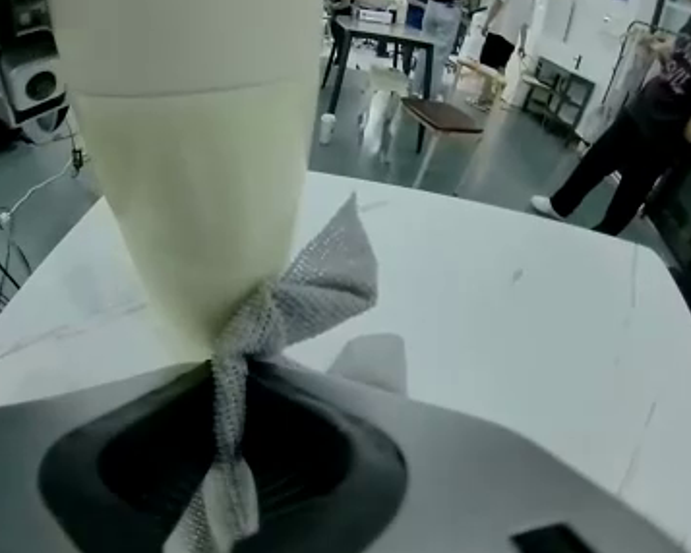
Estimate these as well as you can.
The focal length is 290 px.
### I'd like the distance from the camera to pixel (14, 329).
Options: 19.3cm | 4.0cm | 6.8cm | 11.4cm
11.4cm

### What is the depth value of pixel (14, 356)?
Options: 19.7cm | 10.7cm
10.7cm

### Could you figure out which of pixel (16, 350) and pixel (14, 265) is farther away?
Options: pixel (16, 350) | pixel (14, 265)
pixel (14, 265)

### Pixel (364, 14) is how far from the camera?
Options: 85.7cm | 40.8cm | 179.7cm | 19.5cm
179.7cm

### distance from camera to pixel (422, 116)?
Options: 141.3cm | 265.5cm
141.3cm

